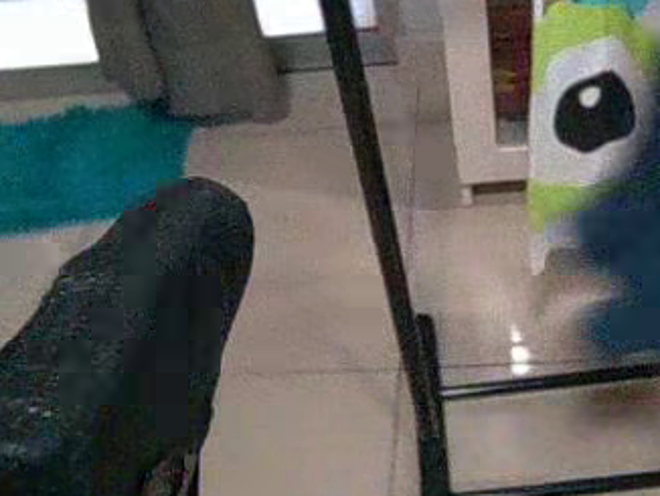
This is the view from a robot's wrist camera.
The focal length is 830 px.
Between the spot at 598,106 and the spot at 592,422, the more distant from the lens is the spot at 592,422.
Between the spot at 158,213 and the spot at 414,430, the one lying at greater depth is the spot at 414,430.
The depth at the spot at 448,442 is 99 cm.
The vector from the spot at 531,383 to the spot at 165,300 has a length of 99 cm.
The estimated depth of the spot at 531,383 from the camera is 101 cm.
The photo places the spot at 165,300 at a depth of 7 cm.
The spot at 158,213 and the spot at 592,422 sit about 95 cm from each other.
